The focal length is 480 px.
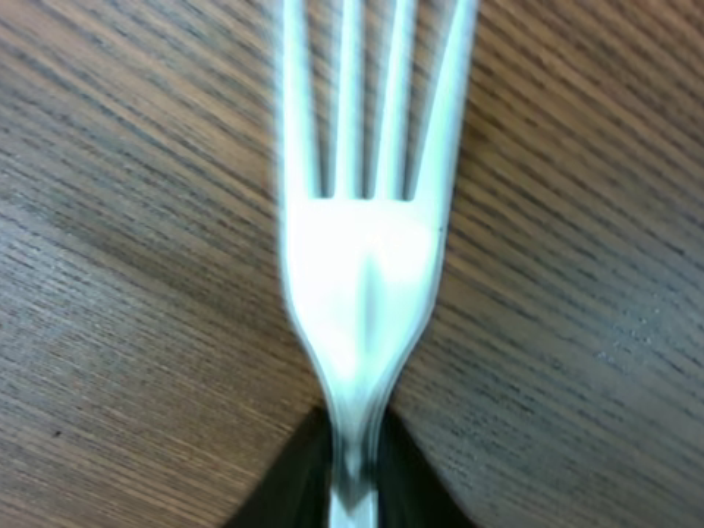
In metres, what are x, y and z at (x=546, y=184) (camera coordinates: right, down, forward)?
(0.033, -0.014, 0.080)

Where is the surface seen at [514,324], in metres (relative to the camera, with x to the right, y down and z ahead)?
(0.031, 0.011, 0.089)

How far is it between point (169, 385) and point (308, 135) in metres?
0.06

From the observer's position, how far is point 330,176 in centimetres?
8.0

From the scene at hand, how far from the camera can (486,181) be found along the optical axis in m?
0.08

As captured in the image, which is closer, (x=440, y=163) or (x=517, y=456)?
(x=440, y=163)

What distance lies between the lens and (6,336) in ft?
0.30

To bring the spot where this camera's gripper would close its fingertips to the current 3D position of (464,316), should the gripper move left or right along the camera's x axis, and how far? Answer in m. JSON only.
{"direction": "right", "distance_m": 0.021}

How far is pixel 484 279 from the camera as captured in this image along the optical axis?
0.09 m

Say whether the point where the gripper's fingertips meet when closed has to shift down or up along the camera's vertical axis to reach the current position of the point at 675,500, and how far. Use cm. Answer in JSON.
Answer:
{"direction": "down", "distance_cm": 1.8}

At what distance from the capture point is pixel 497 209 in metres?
0.08

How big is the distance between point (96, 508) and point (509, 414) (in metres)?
0.09

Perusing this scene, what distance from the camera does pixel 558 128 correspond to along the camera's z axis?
0.252ft

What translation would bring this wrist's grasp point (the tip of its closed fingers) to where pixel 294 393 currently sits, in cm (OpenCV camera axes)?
(-1.1, -0.8, 0.0)

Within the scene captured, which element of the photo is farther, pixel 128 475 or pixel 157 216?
pixel 128 475

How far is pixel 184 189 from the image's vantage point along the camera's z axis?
0.269 ft

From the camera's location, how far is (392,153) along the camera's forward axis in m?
0.08

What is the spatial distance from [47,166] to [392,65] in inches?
2.38

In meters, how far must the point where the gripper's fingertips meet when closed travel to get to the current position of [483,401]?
0.03

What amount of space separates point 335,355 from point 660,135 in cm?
6.8

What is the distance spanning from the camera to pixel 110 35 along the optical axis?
7.4 centimetres

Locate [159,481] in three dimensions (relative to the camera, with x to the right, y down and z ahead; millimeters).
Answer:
(-42, 48, 104)

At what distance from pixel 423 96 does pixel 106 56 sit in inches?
1.99

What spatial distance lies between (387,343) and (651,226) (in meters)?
0.05
